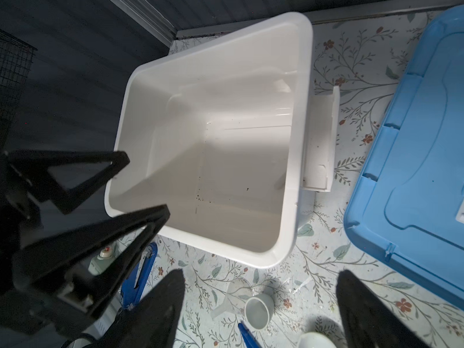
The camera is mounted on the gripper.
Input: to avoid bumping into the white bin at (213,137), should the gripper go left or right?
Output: right
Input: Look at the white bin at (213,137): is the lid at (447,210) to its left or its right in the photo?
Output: right
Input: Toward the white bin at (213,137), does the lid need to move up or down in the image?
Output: up
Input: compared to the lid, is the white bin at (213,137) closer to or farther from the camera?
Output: farther
